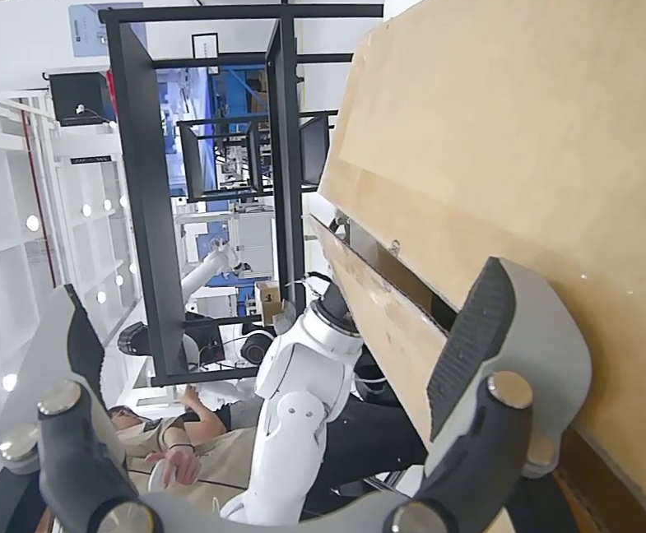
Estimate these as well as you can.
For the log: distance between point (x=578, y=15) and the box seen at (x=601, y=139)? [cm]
4.1 centimeters

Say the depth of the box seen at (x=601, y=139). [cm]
9.7 centimeters

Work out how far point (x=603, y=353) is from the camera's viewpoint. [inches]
3.6 inches

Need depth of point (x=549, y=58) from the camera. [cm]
11.5 centimeters

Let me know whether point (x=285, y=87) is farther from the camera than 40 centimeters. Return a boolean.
True

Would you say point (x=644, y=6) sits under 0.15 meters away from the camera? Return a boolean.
True

